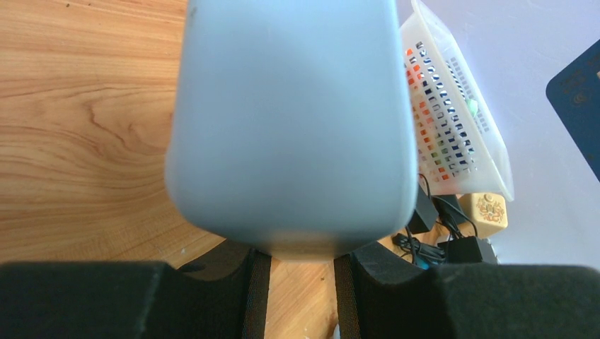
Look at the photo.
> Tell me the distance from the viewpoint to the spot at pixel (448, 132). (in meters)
About 0.356 m.
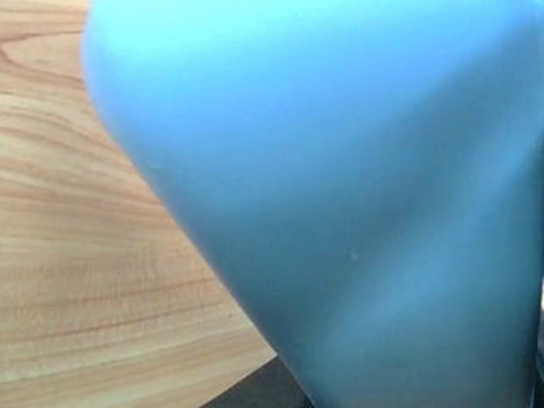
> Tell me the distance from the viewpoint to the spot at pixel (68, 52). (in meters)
About 0.205 m.
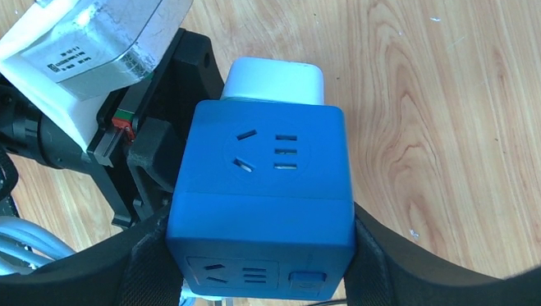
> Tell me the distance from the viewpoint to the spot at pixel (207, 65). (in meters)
About 0.178 m.
